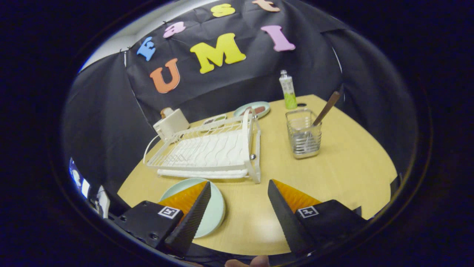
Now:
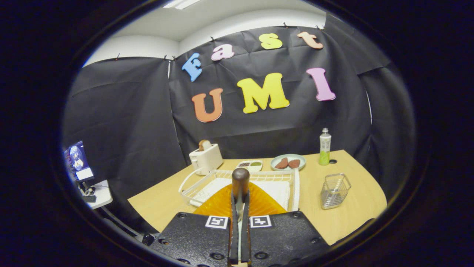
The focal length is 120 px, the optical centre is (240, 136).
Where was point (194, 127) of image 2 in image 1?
[157, 101]
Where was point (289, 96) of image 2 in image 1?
[245, 50]
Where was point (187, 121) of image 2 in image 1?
[150, 97]
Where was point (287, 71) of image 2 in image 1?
[240, 30]
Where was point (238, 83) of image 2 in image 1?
[191, 49]
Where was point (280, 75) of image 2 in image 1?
[232, 34]
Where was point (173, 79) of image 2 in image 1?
[130, 65]
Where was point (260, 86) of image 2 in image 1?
[213, 46]
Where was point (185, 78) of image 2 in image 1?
[141, 60]
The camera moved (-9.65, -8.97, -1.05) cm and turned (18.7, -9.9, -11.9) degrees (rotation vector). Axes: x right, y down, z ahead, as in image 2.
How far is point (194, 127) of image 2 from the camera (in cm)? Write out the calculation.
Match in image 1: (157, 101)
Lens distortion: too large to triangulate
Depth by eye ~ 108.8 cm
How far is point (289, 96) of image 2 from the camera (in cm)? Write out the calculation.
Match in image 1: (245, 50)
Lens distortion: too large to triangulate
Depth by eye ~ 79.5 cm
